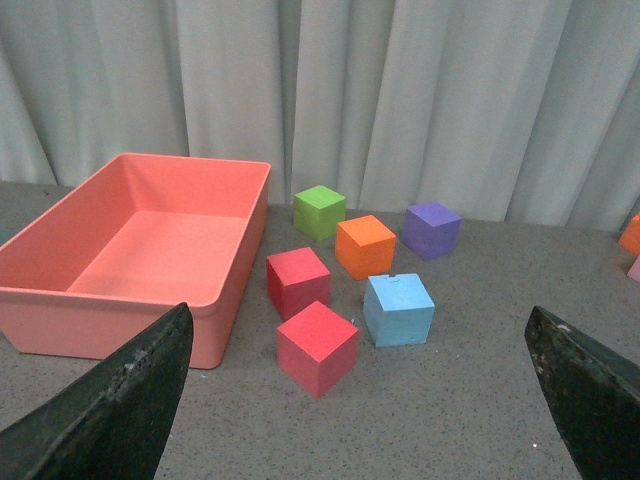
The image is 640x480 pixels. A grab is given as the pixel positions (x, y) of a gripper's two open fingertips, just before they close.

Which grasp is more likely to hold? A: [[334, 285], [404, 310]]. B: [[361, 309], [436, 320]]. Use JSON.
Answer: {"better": "B", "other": "finger_hits_object"}

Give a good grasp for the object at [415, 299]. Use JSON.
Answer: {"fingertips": [[362, 295], [435, 322]]}

